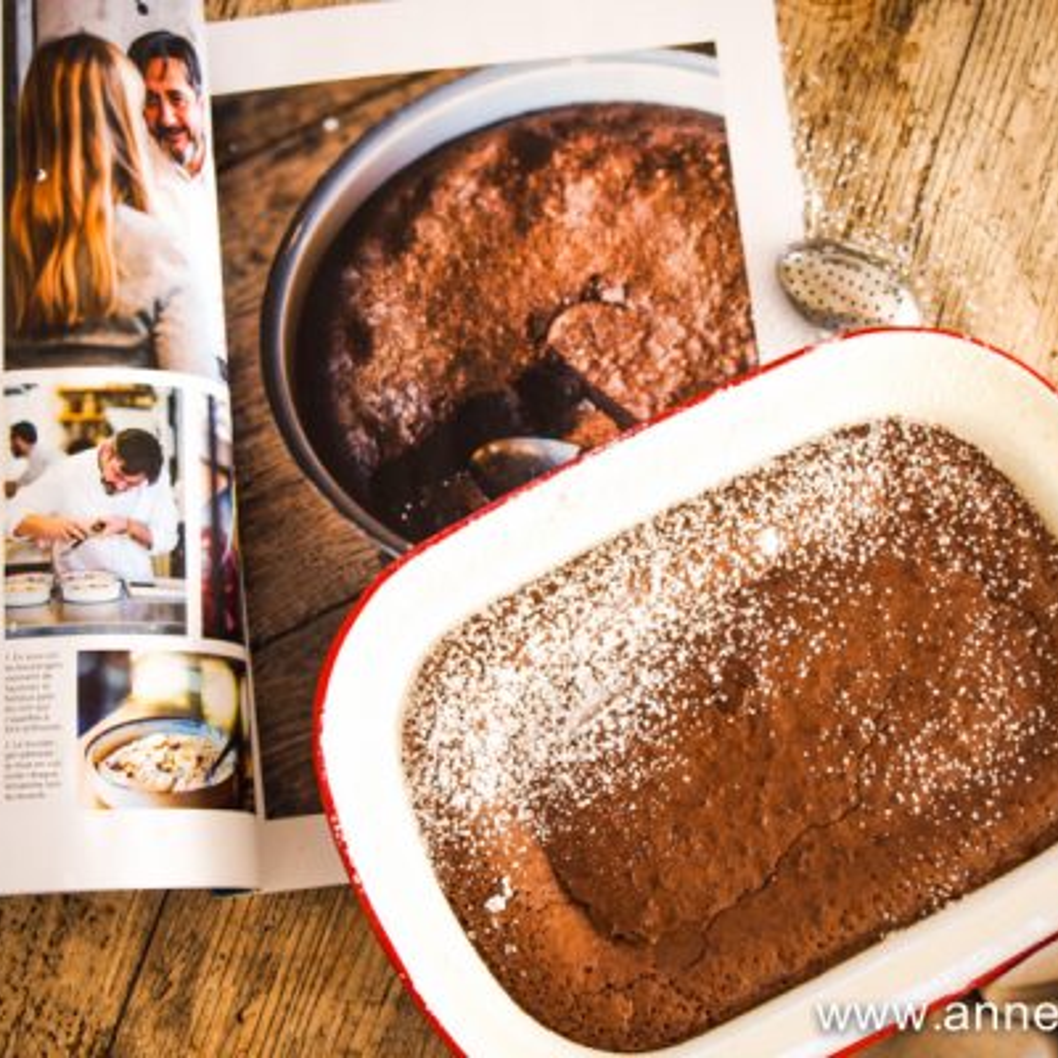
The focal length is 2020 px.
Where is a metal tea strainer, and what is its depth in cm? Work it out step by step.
Position in the image: (845, 286)
Endpoints: (778, 265), (919, 313)
Size in pixels = sqrt((919 - 778)^2 + (313 - 265)^2) = 149 px
Actual size: about 5.3 cm
Distance from the camera = focal length * actual size / size in pixels = 2020 * 5.3 / 149 = 71.9 cm
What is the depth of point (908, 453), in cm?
68.7
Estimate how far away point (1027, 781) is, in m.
0.67
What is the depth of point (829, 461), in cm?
68.5
